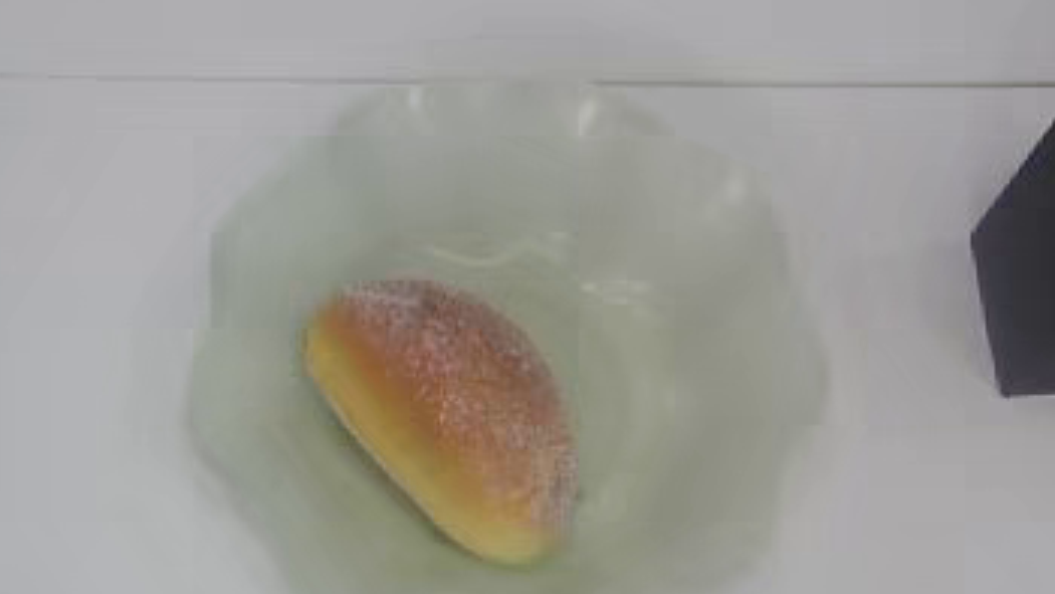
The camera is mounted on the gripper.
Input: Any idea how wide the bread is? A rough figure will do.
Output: around 0.07 meters
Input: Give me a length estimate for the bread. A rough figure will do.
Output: around 0.11 meters
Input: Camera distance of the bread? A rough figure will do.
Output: around 0.49 meters
